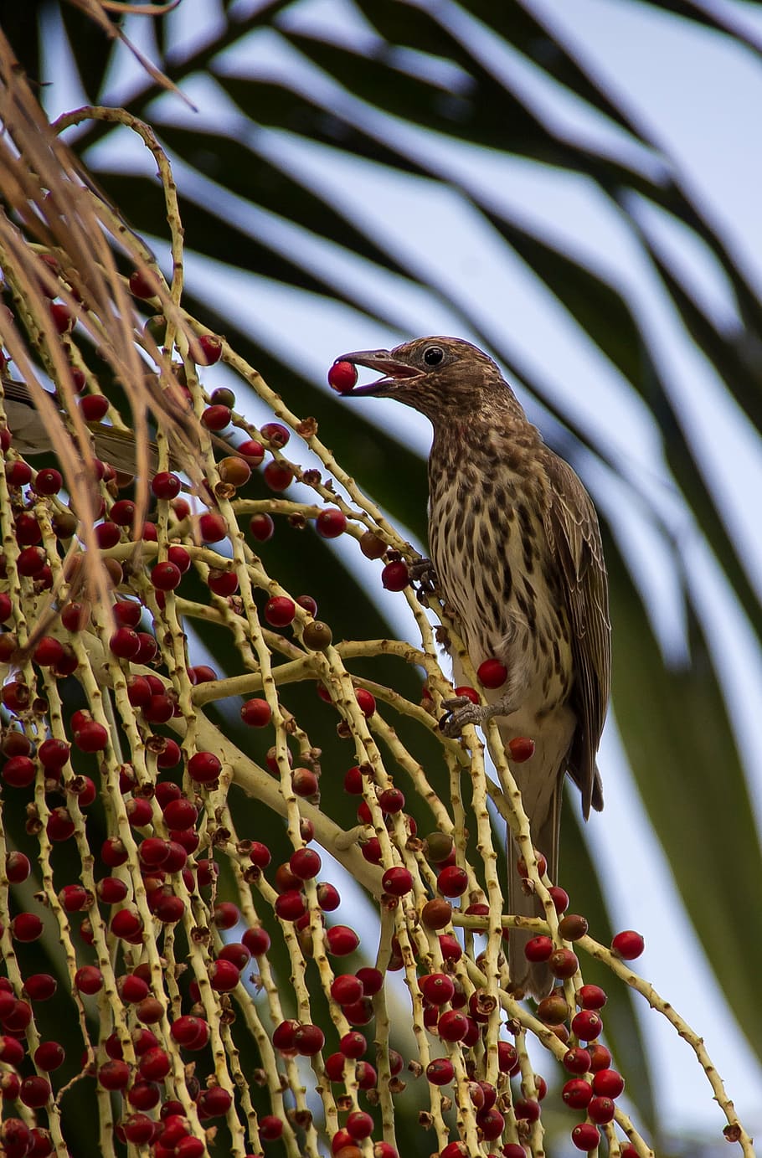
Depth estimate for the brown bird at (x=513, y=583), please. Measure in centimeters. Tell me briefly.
Looks like 82.1cm.
